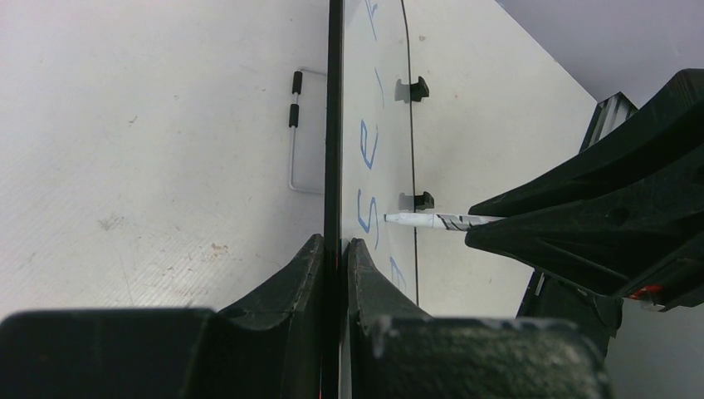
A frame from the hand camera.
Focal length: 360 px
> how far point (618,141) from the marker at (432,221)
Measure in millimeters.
100 mm
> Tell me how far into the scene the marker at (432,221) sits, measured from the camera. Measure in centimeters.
22.0 cm
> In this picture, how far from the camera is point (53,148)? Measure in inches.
12.6 in
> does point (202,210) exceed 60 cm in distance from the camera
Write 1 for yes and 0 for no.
0
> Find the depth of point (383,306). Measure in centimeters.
7.9 cm
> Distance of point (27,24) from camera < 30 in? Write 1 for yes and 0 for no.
1
